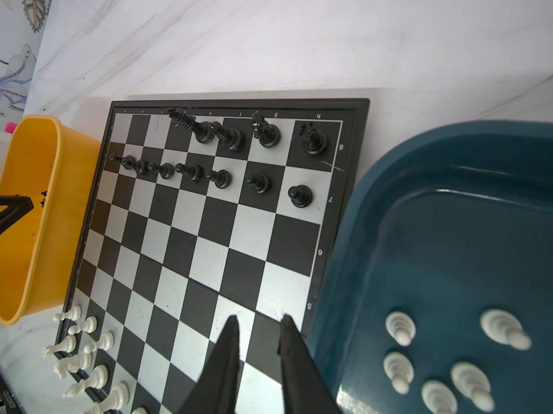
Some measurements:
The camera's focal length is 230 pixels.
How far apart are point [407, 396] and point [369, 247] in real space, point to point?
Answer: 9 centimeters
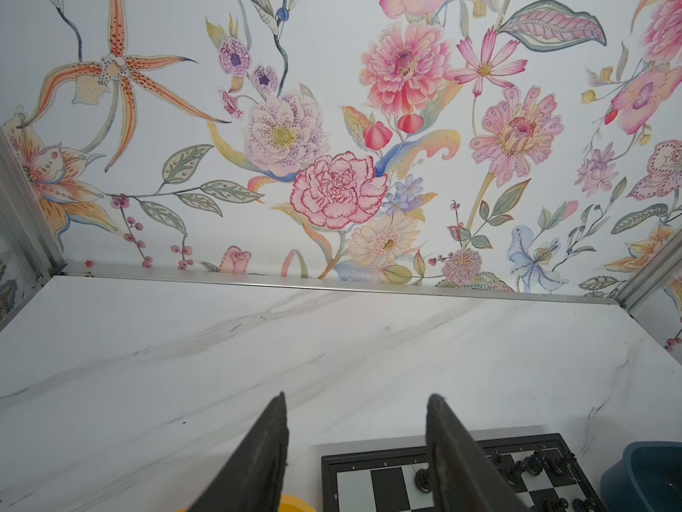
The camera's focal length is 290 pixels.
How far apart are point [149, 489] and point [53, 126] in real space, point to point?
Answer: 42 centimeters
